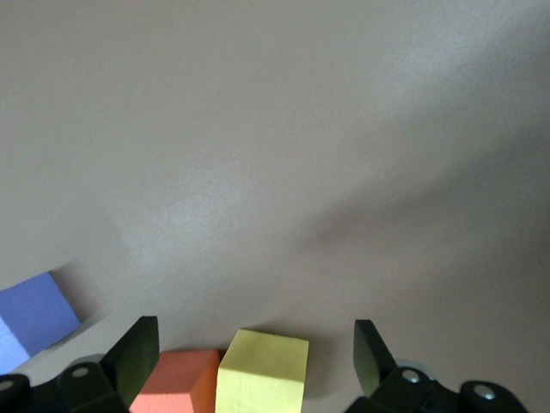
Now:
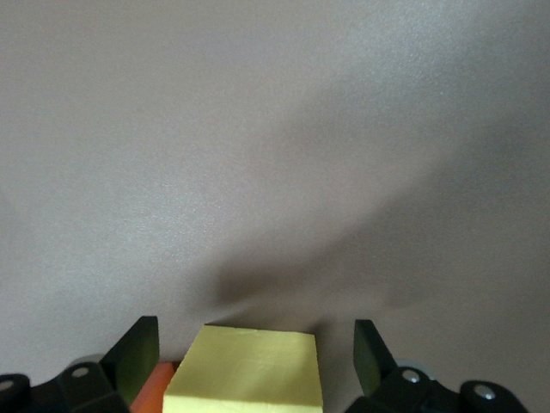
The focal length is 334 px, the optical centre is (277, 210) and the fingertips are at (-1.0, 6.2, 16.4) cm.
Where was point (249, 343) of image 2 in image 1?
[268, 343]
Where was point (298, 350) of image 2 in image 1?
[297, 350]
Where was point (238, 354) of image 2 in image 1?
[260, 349]
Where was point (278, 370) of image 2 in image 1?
[283, 360]
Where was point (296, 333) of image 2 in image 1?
[297, 339]
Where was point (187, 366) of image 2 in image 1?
[230, 353]
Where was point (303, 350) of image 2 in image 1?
[300, 350]
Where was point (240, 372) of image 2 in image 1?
[260, 359]
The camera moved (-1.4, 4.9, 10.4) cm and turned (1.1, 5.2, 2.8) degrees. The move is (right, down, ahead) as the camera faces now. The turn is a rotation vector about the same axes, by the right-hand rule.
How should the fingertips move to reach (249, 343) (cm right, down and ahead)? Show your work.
In image 1: (268, 343)
Lens distortion: small
Corrected for the turn = (268, 343) rotated by (-1.1, -5.2, -2.8) degrees = (244, 352)
Shift in y = 352 − 343 = 9 px, too small to triangulate
Depth by eye ≈ 17.2 cm
Right of the camera = (x − centre x) × depth / focal length = (249 − 277) × 17.2 / 334 = -1.4 cm
Down from the camera = (y − centre y) × depth / focal length = (343 − 210) × 17.2 / 334 = 6.8 cm
Offset = (right, down, depth) − fingertips = (-1.4, 6.8, 17.2) − (-1.0, 6.2, 16.4) = (-0.4, 0.6, 0.8) cm
Between the fingers? maybe
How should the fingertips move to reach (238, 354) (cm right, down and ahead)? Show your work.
In image 1: (260, 349)
Lens distortion: small
Corrected for the turn = (260, 349) rotated by (-1.1, -5.2, -2.8) degrees = (236, 359)
Shift in y = 359 − 354 = 5 px, too small to triangulate
Depth by eye ≈ 16.2 cm
Right of the camera = (x − centre x) × depth / focal length = (238 − 277) × 16.2 / 334 = -1.9 cm
Down from the camera = (y − centre y) × depth / focal length = (354 − 210) × 16.2 / 334 = 7.0 cm
Offset = (right, down, depth) − fingertips = (-1.9, 7.0, 16.2) − (-1.0, 6.2, 16.4) = (-0.9, 0.8, -0.2) cm
Between the fingers? yes
